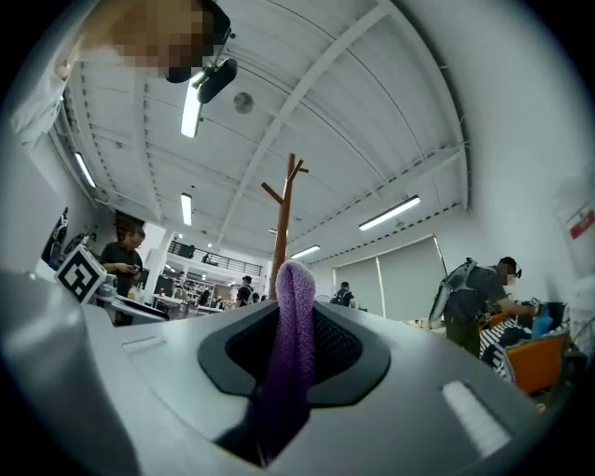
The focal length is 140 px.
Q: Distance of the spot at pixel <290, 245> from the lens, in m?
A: approx. 4.114 m
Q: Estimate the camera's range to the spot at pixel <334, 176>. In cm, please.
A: approx. 197.9 cm
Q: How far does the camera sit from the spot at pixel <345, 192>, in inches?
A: approx. 88.5 in
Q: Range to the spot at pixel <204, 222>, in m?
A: approx. 3.302 m
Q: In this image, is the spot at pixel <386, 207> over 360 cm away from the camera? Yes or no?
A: no
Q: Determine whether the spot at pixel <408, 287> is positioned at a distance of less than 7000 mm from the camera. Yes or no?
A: yes
